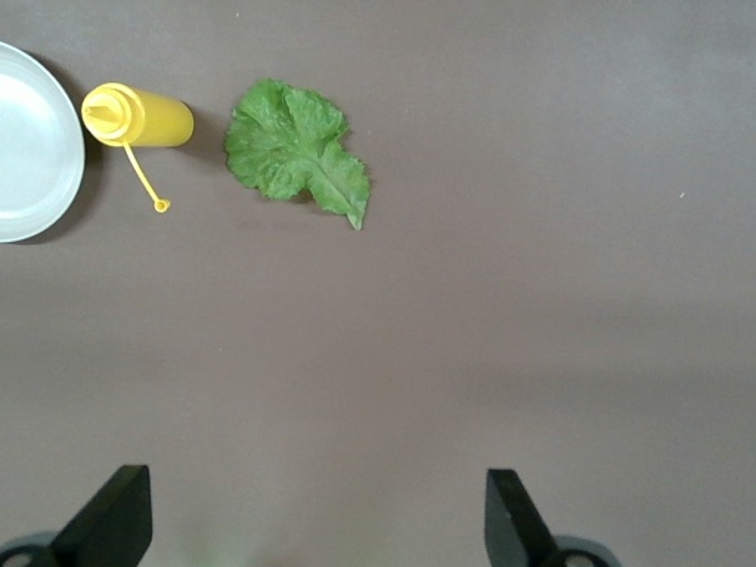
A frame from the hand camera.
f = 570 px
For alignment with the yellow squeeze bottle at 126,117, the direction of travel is left.
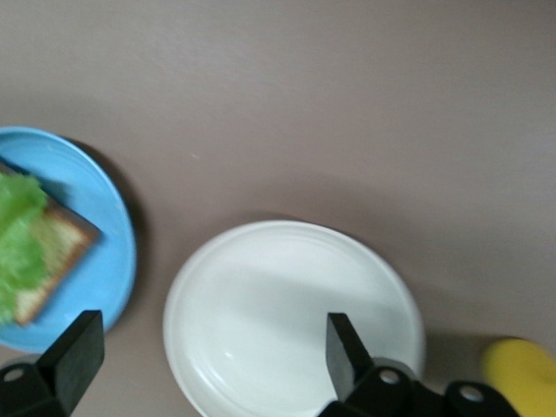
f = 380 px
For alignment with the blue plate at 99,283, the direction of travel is left.
